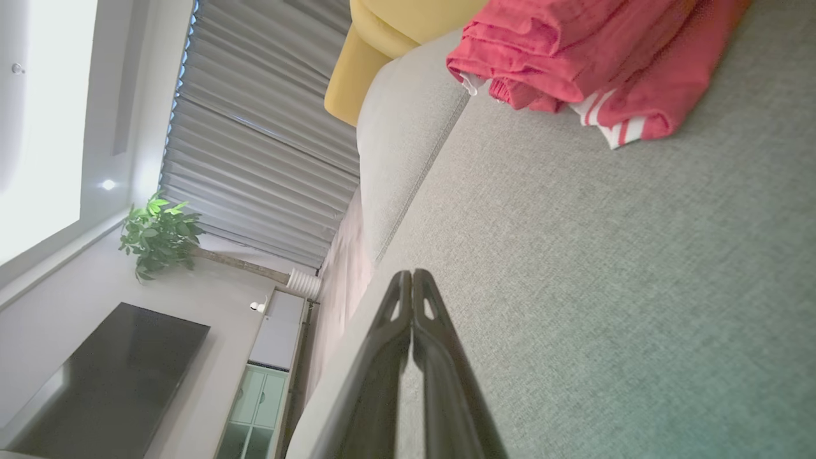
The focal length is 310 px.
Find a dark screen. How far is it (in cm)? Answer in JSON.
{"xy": [108, 376], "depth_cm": 198.7}
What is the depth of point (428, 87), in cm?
64.1
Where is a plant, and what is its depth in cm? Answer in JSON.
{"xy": [155, 236], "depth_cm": 288.6}
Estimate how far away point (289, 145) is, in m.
3.497
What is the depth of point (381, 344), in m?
0.073
